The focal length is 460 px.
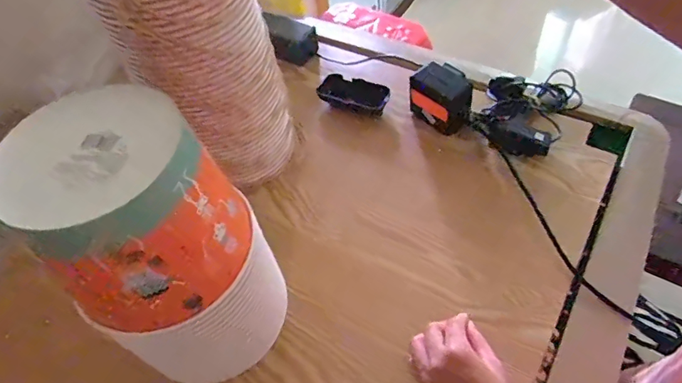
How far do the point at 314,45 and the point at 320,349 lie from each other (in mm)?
510

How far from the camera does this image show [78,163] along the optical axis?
0.318 meters

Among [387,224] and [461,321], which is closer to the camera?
[461,321]

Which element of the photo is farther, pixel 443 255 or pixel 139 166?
pixel 443 255

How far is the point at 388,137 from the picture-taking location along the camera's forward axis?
0.679m

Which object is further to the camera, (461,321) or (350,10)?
(350,10)

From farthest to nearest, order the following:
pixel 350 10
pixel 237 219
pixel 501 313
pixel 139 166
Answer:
pixel 350 10 > pixel 501 313 > pixel 237 219 > pixel 139 166

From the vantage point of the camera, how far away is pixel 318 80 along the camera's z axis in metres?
0.770

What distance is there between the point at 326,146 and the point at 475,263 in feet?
0.898

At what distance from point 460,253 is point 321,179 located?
21.5 centimetres

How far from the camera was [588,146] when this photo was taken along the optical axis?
2.024 feet

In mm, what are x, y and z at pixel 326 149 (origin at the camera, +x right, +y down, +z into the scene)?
(-21, -61, 676)

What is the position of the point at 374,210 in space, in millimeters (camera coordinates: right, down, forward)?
(44, 25, 598)

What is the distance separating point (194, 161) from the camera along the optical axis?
0.328m

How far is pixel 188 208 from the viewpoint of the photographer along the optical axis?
12.76 inches

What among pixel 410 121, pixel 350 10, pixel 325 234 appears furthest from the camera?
pixel 350 10

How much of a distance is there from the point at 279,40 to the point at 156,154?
502 mm

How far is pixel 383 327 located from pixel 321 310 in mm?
71

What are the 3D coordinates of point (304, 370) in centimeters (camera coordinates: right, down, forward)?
(-3.7, 18.7, 48.4)

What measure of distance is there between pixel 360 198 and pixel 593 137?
1.097 ft

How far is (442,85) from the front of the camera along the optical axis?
2.096ft

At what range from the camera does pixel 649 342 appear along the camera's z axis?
62.3 cm

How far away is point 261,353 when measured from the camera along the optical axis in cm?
49.9
